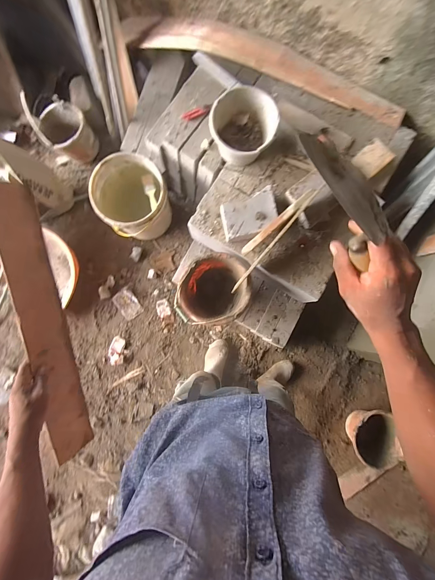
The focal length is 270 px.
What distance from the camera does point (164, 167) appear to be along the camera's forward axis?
49.72 inches

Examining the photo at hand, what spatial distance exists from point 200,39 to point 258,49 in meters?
0.249

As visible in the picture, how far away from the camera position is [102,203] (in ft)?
3.991

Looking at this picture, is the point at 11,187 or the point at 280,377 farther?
the point at 280,377

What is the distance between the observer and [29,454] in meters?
0.448

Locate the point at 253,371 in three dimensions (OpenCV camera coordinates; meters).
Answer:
(0.189, 0.423, 1.386)

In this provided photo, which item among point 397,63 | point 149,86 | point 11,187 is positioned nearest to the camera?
point 11,187

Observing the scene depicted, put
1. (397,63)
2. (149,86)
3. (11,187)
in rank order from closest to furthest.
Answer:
(11,187), (397,63), (149,86)

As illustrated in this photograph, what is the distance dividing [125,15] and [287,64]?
2.898ft

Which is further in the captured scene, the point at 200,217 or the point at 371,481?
the point at 371,481

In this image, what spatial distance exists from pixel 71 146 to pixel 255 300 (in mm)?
1186

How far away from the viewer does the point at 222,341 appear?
1.399 metres

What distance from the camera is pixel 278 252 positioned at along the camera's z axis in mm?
1061

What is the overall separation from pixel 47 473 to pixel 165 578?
1.611 meters

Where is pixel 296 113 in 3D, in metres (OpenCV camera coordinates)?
(0.322, -0.719, 1.093)

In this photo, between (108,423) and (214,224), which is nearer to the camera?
(214,224)

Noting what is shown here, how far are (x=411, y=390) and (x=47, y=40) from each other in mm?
2115

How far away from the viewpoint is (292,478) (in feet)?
1.028

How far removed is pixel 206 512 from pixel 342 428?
1.406 meters

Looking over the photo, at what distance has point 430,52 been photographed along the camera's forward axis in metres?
0.914

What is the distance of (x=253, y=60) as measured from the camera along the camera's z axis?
3.626 ft

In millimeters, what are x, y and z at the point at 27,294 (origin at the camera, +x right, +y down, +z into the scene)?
(-379, 9, 534)

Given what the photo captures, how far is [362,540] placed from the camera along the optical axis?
0.730 feet
